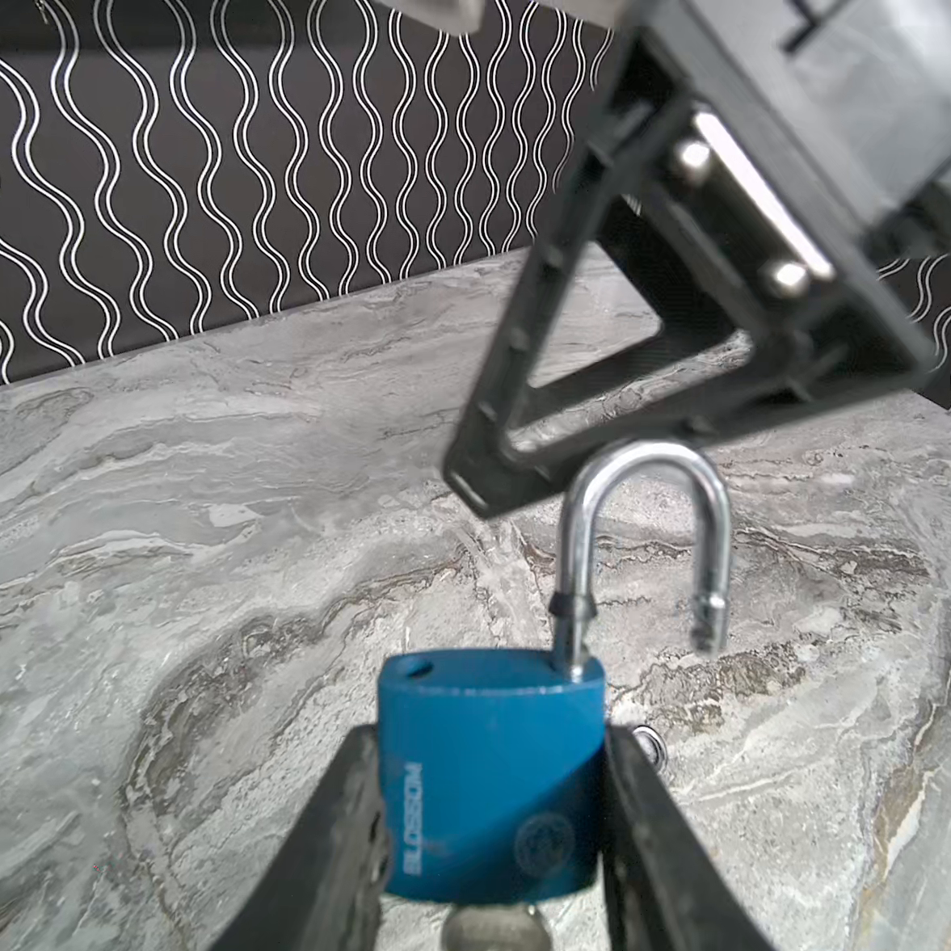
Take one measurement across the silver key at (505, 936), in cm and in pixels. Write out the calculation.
Real size ≈ 1.7 cm
Edges: (441, 936), (550, 936)
Size in pixels = 550 − 441 = 109 px
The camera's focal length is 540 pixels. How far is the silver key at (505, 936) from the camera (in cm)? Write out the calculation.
Distance = focal length × real size ÷ size in pixels = 540 × 1.7 ÷ 109 = 8.4 cm
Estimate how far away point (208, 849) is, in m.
0.254
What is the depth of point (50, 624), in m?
0.319
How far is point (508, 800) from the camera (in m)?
0.083
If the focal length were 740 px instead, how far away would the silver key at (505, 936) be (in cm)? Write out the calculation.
Distance = focal length × real size ÷ size in pixels = 740 × 1.7 ÷ 109 = 11.5 cm
